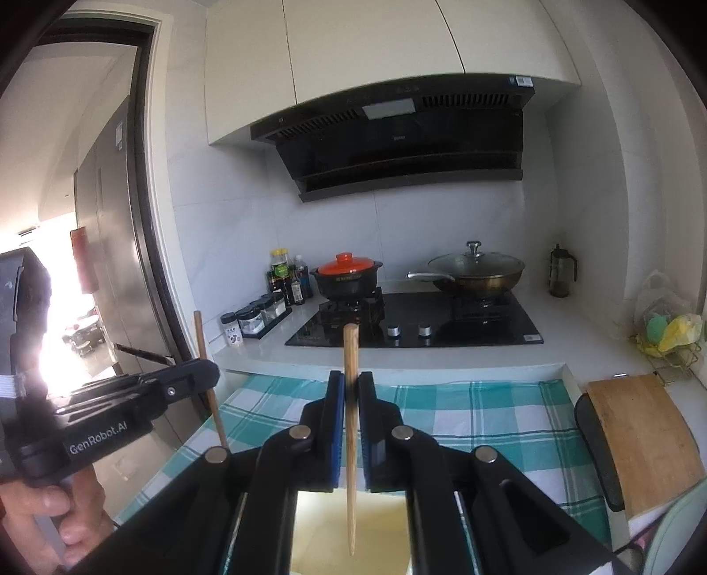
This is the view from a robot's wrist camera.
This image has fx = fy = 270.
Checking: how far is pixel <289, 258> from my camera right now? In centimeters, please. ~123.6cm
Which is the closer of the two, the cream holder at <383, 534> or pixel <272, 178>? The cream holder at <383, 534>
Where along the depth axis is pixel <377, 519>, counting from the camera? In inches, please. ~10.6in
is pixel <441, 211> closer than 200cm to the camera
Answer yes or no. Yes
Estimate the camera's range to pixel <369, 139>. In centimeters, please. ~79.9cm
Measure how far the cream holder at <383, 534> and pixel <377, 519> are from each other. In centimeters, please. ~3.6cm
